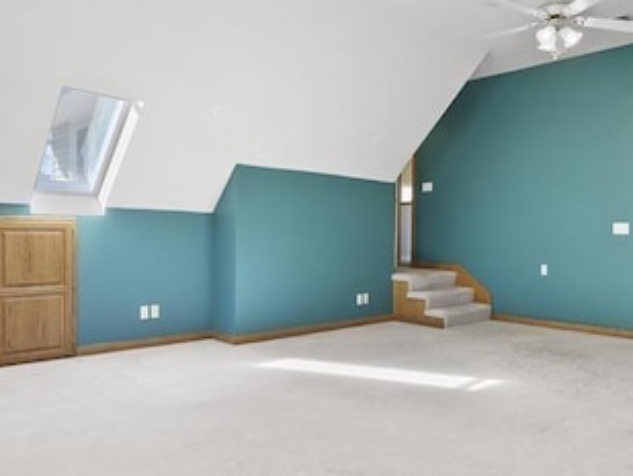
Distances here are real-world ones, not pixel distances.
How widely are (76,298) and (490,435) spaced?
3.87m

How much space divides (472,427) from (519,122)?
4621 millimetres

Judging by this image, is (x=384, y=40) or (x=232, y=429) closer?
(x=232, y=429)

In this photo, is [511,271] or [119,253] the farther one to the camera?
[511,271]

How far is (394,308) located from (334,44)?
3432 mm

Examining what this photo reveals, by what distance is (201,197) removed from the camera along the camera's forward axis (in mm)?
6135

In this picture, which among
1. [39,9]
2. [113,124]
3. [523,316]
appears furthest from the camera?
[523,316]

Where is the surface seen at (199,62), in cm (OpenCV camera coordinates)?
(-91, -141, 495)

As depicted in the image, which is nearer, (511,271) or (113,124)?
(113,124)

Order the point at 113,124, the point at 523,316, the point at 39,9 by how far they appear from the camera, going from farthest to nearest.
the point at 523,316 → the point at 113,124 → the point at 39,9

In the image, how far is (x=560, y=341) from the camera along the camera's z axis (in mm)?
5725

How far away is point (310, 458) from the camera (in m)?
2.93

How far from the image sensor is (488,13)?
513 centimetres

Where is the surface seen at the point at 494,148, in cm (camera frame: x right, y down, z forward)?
(223, -110, 715)

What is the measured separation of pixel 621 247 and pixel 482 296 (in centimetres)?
192

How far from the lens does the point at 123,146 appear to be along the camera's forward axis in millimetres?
5405

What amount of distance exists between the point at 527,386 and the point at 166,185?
3707 millimetres

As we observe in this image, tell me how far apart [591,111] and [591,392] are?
11.4 ft

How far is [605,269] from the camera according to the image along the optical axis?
6007 mm

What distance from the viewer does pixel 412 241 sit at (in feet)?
27.6

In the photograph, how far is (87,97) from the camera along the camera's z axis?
214 inches

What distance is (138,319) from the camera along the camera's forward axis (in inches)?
230

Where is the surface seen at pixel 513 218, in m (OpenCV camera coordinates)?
(2.39, -0.23, 6.93)
